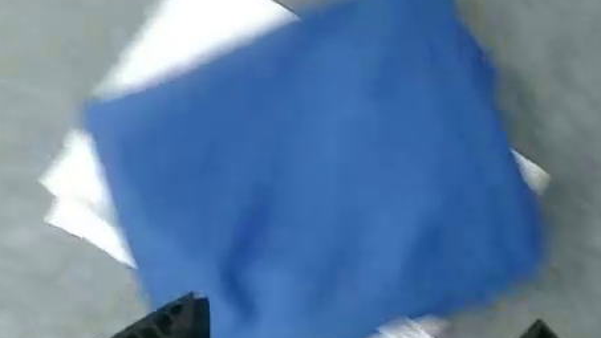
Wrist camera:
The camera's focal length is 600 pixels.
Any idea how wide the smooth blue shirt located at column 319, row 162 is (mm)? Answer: 163
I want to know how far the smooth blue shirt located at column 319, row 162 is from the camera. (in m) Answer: 0.254
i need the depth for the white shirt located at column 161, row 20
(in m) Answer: 0.289
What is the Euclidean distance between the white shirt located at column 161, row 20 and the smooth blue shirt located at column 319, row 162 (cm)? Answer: 10.6
